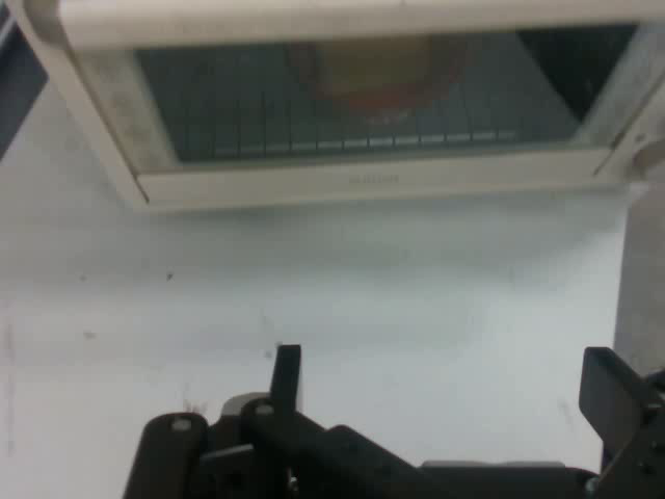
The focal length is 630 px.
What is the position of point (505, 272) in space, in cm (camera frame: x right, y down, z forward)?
(15.2, 2.1, 55.8)

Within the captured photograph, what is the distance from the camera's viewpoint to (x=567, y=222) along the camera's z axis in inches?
22.75

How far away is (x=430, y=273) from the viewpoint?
55.8 cm

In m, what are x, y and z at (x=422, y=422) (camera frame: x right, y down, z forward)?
(0.071, 0.139, 0.505)

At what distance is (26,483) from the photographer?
19.23 inches

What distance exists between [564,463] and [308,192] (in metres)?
0.302

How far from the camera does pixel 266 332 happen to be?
0.537 metres

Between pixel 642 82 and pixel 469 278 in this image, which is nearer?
pixel 642 82

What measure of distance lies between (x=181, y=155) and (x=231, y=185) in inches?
1.94

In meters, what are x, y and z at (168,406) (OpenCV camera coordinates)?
(-0.133, 0.128, 0.511)

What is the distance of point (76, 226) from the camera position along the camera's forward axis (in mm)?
580

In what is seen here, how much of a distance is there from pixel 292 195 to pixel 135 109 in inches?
6.20

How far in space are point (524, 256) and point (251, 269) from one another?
24.4 centimetres

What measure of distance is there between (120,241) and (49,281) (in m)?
0.068

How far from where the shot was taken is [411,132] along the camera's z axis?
54.8cm

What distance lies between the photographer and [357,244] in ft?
1.870

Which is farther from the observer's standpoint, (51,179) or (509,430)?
(51,179)

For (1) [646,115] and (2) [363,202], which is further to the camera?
(2) [363,202]

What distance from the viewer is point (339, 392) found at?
515 millimetres

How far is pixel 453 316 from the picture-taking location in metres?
0.541

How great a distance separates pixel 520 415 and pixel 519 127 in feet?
0.785
